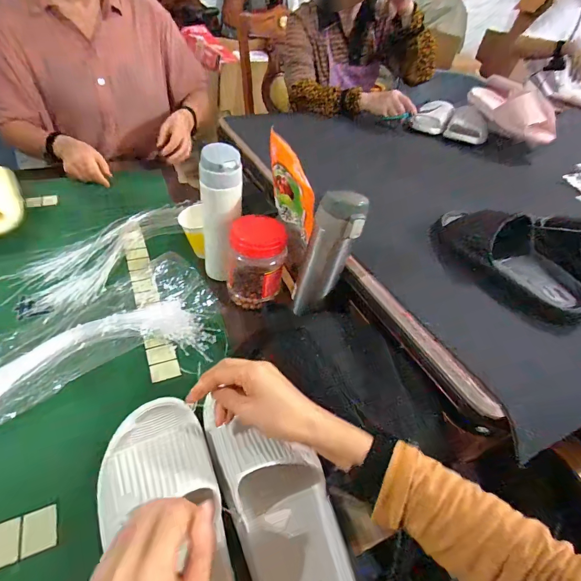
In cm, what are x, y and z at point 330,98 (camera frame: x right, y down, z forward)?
(11.5, -54.9, 102.3)

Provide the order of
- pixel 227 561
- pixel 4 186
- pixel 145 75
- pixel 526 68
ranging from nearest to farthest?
pixel 227 561, pixel 4 186, pixel 145 75, pixel 526 68

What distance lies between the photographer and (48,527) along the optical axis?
1.176 feet

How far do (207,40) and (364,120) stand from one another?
5.088 feet

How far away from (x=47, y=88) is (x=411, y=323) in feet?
3.189

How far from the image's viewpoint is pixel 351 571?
1.128ft

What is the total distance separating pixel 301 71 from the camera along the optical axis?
1.044m

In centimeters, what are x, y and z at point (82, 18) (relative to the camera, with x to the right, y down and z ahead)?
(-46.8, -61.0, 80.4)

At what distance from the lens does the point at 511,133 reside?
93.8cm

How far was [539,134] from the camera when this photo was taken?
34.93 inches

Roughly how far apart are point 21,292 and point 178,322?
0.882ft

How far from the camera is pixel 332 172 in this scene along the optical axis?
1.156m

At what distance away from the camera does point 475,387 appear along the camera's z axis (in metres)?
0.405

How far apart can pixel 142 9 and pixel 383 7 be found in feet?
2.177

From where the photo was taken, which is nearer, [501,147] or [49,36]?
[49,36]

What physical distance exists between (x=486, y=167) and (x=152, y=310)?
3.178 ft

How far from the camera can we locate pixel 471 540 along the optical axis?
295 millimetres

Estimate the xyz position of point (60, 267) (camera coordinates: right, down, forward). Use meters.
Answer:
(-0.397, -0.040, 0.616)

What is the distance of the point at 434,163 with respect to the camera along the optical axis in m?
1.045

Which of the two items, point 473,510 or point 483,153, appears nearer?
point 473,510

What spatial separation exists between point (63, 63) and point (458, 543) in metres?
1.112

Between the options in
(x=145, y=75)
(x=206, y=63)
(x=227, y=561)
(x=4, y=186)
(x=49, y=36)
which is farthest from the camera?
(x=206, y=63)

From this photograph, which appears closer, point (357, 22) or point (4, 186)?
point (4, 186)
